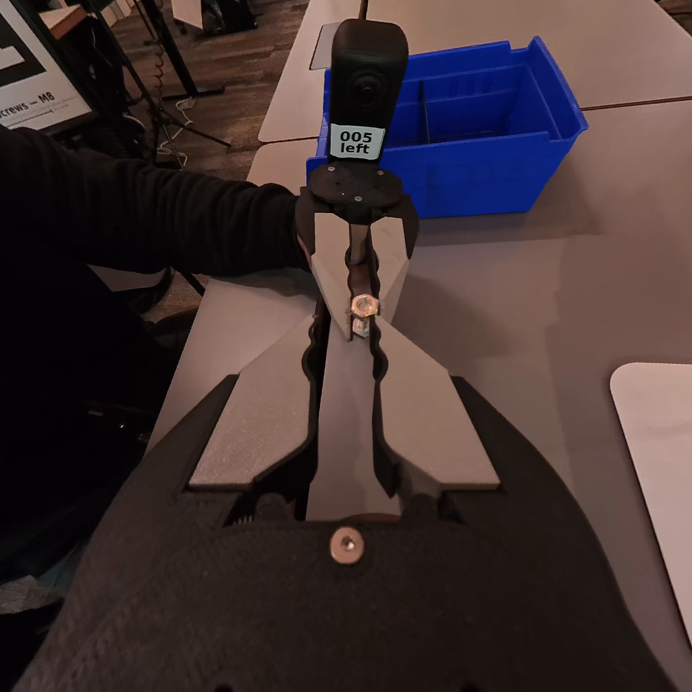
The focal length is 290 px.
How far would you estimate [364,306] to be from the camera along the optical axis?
15.8 cm

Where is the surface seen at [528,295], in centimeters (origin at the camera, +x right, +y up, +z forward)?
(20.2, 5.6, 32.0)

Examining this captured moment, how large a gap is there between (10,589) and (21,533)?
1.013m

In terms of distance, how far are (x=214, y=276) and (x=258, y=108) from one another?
2.503m

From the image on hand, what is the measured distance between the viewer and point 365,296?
157mm

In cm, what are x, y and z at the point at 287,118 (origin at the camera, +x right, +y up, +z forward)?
(-11.5, 44.5, 56.8)

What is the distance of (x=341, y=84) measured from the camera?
17.9 centimetres

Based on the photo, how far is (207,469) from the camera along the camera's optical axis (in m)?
0.066

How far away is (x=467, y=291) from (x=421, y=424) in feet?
0.970

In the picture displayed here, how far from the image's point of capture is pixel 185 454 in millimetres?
69

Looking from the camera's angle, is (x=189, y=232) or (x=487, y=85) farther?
(x=487, y=85)

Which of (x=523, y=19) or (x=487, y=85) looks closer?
(x=487, y=85)

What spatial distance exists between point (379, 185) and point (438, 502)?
230 mm

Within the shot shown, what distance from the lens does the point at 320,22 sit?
2.538 feet

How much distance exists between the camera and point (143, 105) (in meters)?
2.437

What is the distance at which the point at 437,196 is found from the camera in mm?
358

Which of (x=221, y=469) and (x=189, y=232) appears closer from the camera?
(x=221, y=469)
